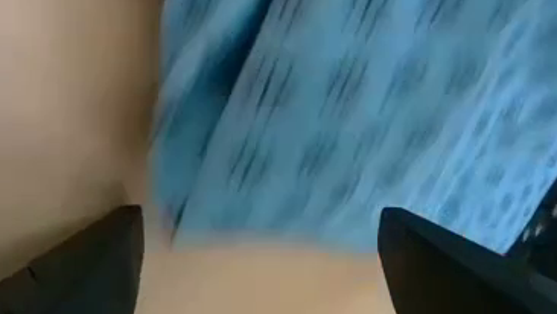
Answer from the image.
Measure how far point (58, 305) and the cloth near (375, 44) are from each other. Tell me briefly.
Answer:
~3.2 in
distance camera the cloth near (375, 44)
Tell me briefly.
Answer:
Estimated at 4.3 in.
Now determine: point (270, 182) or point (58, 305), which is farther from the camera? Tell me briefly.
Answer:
Point (270, 182).
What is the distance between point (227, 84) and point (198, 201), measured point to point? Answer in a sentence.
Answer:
The distance is about 1.1 in.
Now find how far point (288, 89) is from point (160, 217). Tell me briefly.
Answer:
Around 1.5 in, point to point.
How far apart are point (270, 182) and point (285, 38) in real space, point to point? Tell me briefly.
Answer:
1.3 in
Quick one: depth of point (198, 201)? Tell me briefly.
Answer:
Close to 4.3 in.
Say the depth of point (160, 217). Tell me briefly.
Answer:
Roughly 4.2 in from the viewpoint.
